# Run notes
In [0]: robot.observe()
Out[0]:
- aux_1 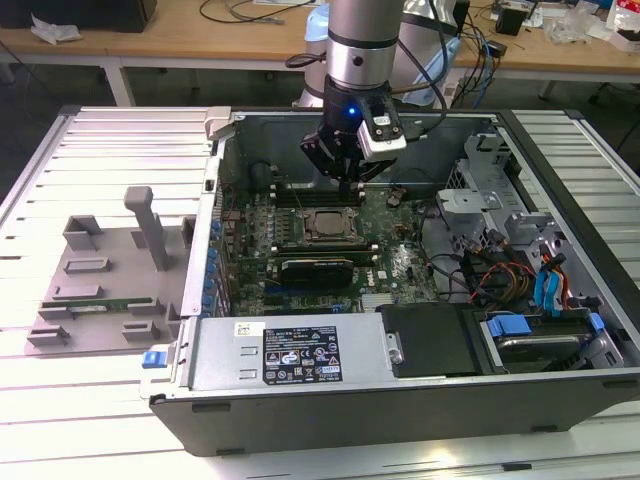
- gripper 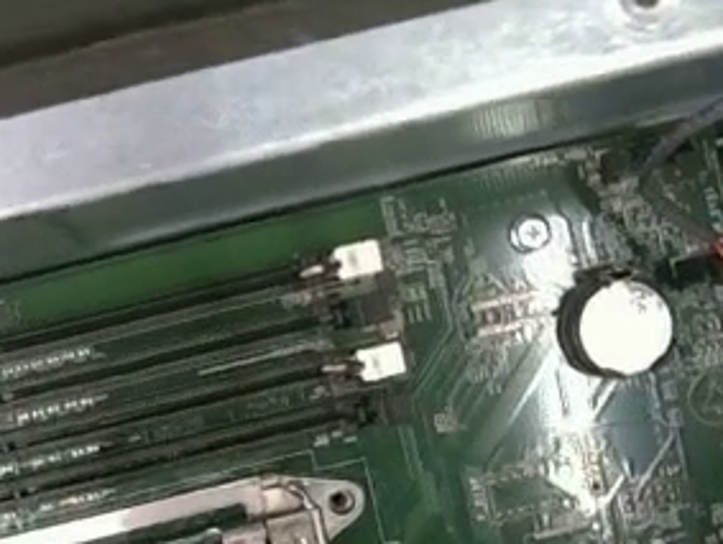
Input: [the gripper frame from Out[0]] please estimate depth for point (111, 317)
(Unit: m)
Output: 0.212 meters
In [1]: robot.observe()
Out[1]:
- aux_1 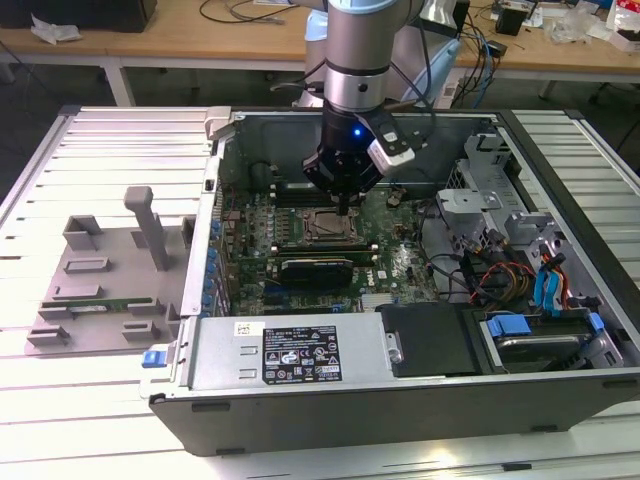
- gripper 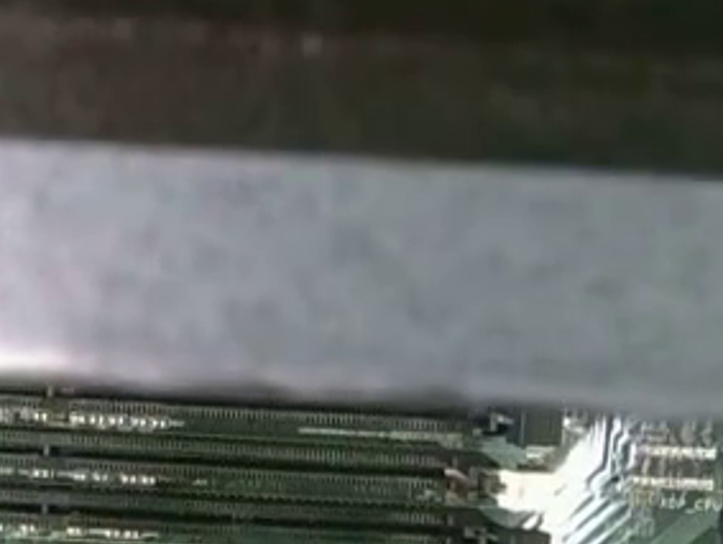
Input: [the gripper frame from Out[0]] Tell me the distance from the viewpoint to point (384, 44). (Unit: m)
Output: 0.072 meters
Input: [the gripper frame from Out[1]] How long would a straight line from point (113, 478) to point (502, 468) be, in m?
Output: 0.067 meters
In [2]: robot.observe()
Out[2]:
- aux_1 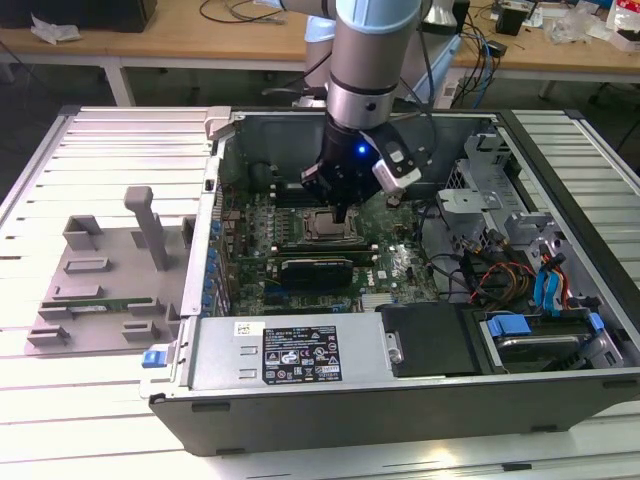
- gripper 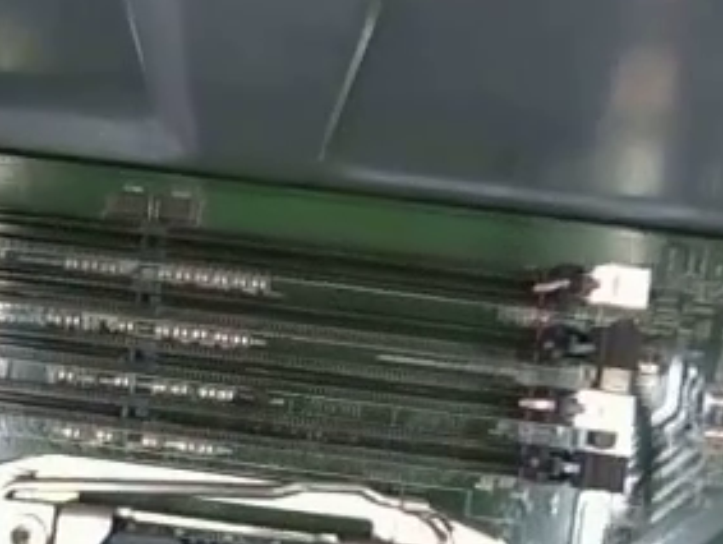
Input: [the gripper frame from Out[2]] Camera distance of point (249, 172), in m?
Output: 0.186 meters
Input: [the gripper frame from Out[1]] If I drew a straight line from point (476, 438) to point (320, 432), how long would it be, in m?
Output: 0.027 meters
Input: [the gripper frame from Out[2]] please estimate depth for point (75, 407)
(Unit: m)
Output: 0.178 meters
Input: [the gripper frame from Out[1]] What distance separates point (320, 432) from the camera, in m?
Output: 0.176 meters
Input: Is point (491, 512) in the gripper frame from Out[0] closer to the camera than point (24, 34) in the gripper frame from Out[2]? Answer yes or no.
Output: no
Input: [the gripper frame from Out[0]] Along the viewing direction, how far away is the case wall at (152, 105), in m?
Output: 0.069 meters
